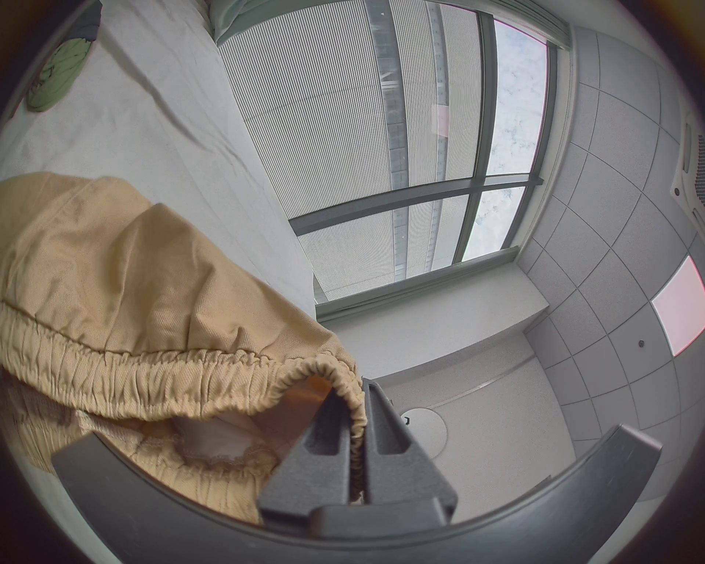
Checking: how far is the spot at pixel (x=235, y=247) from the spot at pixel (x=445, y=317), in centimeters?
203.8 centimeters
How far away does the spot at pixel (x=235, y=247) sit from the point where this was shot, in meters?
0.505 meters
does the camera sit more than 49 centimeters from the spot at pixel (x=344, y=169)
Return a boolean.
true
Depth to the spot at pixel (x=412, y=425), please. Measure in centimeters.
190.8 centimeters
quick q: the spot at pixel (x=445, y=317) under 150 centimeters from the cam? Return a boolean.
false
